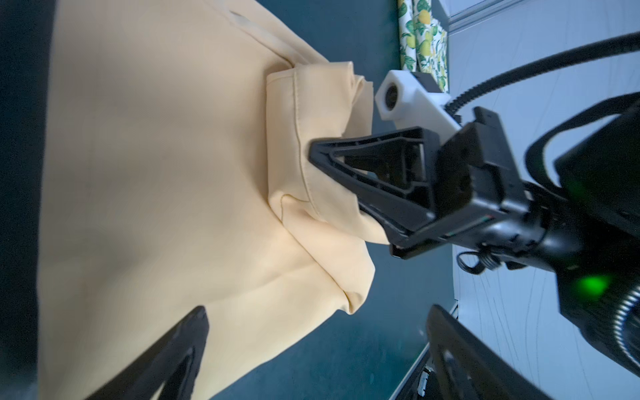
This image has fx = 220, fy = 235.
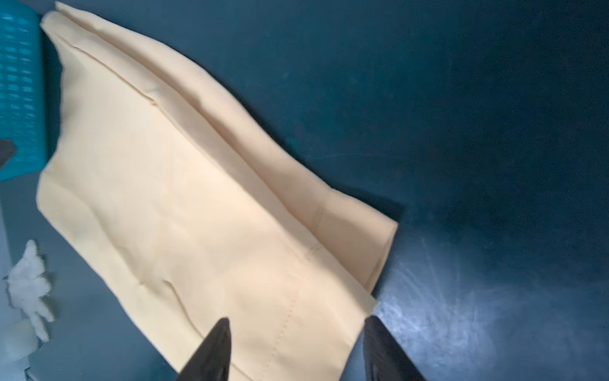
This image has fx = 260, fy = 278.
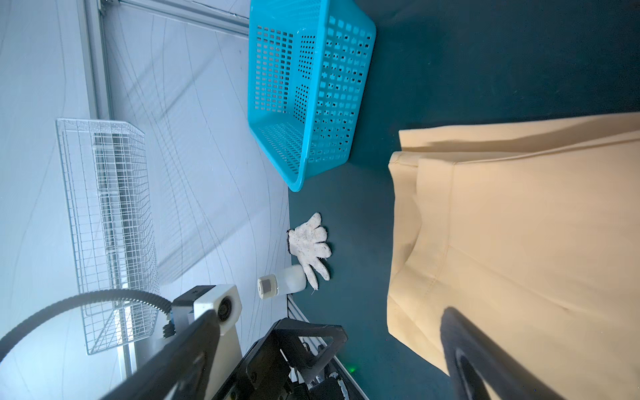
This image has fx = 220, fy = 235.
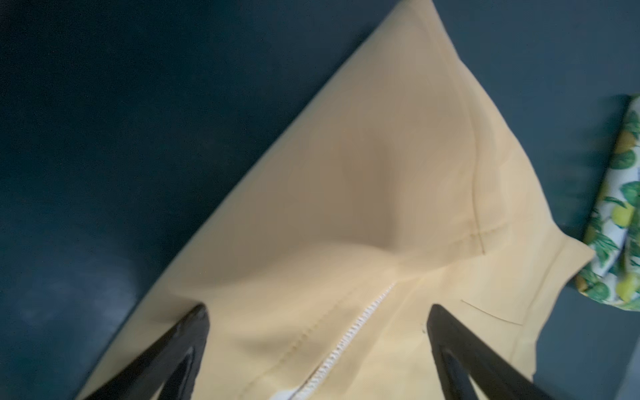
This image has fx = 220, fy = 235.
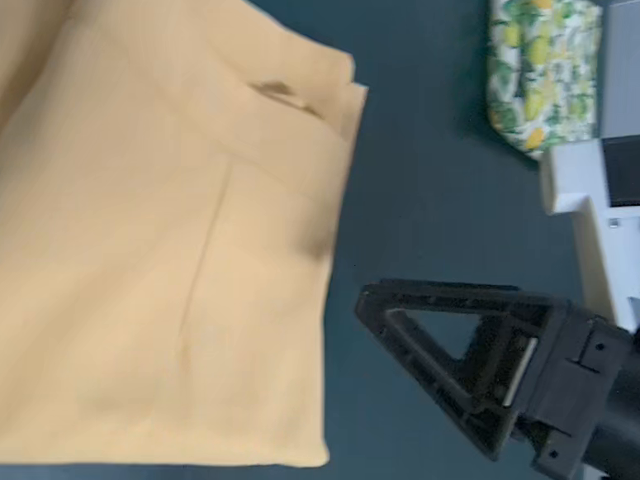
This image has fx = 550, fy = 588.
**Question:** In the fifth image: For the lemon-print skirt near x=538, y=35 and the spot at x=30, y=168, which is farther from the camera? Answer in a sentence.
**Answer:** The farther one is the lemon-print skirt near x=538, y=35.

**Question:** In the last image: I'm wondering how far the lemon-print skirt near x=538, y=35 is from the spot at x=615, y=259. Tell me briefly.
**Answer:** Roughly 29.1 cm.

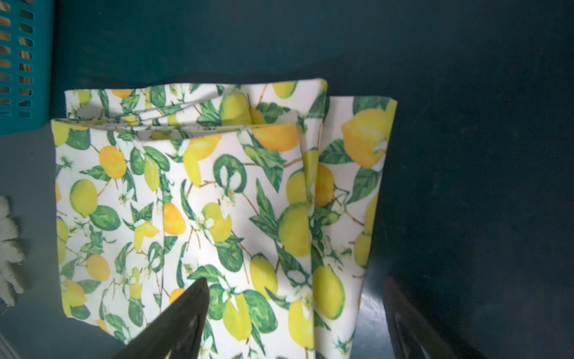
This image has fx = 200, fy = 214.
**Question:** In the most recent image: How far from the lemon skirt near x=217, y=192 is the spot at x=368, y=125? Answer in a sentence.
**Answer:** That's roughly 8.2 cm.

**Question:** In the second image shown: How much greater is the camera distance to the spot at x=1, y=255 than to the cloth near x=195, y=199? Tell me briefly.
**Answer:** About 35.6 cm.

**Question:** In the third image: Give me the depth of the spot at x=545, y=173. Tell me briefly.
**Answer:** Somewhere near 16.8 cm.

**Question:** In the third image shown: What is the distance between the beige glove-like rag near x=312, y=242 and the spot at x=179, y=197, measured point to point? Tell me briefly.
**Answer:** Roughly 34.7 cm in a straight line.

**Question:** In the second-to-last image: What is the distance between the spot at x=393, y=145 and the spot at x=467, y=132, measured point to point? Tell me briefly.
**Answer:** Looks like 11.0 cm.

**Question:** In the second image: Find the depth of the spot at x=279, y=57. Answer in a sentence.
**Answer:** I'd estimate 16.0 cm.

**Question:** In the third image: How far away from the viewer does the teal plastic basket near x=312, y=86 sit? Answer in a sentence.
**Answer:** That's 25.9 cm.

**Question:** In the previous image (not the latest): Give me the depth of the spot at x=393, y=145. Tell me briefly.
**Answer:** Depth: 41.1 cm.

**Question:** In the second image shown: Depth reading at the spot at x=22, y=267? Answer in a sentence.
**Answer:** It's roughly 46.6 cm from the lens.

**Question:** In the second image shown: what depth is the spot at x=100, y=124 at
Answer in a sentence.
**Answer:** The spot at x=100, y=124 sits about 24.6 cm away.

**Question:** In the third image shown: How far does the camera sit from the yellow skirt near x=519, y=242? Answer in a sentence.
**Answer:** The camera is 18.4 cm from the yellow skirt near x=519, y=242.

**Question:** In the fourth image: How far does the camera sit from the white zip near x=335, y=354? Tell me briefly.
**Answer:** Maybe 12.7 cm.

